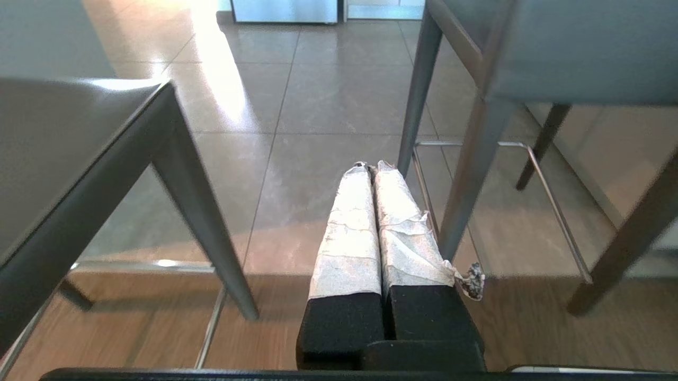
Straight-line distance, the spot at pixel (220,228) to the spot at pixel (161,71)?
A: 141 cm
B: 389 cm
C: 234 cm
A
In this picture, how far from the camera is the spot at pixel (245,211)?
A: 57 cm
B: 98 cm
B
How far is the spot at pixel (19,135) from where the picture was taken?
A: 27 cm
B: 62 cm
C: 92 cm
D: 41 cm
A
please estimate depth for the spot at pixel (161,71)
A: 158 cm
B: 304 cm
A
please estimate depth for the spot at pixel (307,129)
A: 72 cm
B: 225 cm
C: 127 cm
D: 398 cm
C
